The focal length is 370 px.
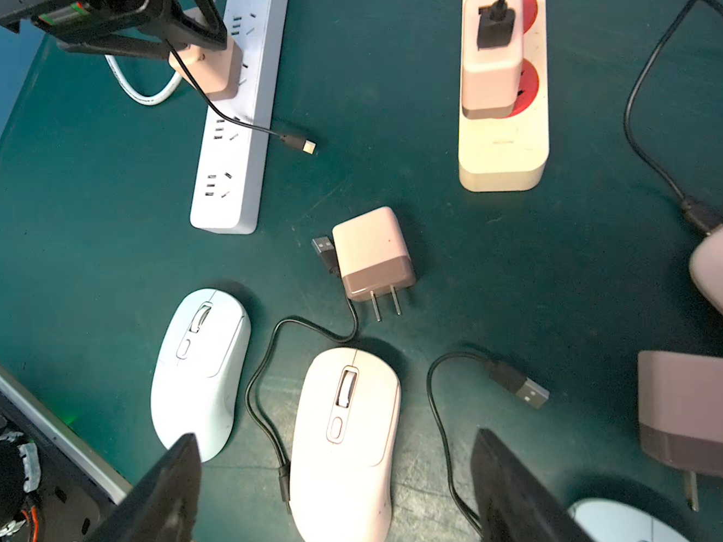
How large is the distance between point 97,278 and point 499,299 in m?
0.34

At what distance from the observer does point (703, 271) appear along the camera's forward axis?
0.639 ft

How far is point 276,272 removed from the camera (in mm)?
269

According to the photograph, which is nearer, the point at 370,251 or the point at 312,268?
the point at 370,251

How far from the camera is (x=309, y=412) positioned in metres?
0.21

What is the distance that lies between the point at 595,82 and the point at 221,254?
27.7 centimetres

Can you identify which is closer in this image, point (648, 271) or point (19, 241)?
point (648, 271)

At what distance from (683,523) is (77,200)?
1.620 feet

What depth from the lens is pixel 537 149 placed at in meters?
0.21

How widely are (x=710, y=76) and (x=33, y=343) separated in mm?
543

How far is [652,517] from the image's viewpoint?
17.8cm

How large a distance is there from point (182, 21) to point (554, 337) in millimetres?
276

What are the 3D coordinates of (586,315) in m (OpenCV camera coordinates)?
(0.122, 0.022, 0.216)

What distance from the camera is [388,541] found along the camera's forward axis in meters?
0.22

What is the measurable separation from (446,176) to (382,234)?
0.205ft

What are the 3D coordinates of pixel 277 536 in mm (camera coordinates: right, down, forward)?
(-54, 157, 236)

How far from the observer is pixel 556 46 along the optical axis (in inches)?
9.72

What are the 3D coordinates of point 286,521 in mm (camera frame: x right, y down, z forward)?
(-49, 148, 236)

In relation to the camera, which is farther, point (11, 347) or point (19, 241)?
point (19, 241)

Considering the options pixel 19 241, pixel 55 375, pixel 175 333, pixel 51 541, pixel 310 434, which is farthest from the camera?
pixel 19 241

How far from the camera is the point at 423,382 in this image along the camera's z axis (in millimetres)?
231

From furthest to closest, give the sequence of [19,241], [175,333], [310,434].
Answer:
[19,241], [175,333], [310,434]

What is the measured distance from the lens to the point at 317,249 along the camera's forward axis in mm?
253
